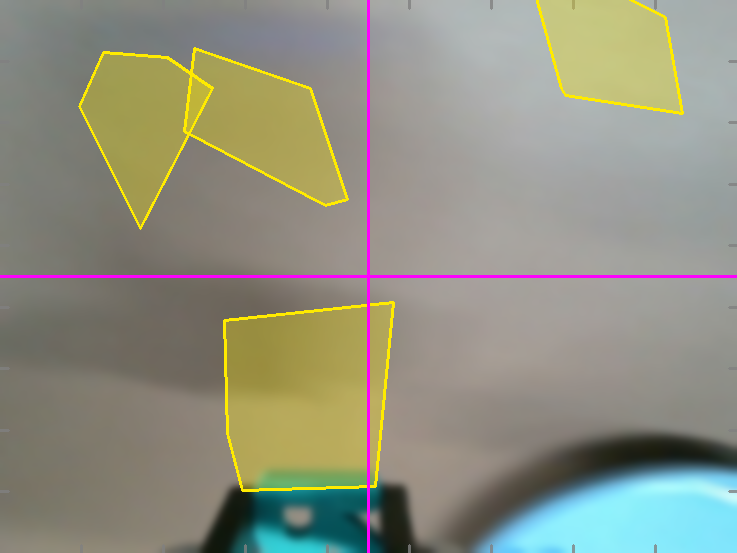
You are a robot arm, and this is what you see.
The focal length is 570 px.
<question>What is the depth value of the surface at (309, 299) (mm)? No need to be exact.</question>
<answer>Roughly 216 millimeters.</answer>
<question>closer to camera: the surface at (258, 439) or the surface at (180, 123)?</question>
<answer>The surface at (180, 123).</answer>
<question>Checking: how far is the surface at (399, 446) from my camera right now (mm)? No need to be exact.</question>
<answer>Roughly 241 millimeters.</answer>
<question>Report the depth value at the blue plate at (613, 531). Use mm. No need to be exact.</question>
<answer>Roughly 255 millimeters.</answer>
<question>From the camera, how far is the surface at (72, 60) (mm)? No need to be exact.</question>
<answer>Roughly 186 millimeters.</answer>
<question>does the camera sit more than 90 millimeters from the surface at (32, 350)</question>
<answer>Yes.</answer>
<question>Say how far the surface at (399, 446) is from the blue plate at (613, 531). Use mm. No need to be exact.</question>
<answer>Roughly 109 millimeters.</answer>
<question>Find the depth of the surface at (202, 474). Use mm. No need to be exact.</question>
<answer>Roughly 247 millimeters.</answer>
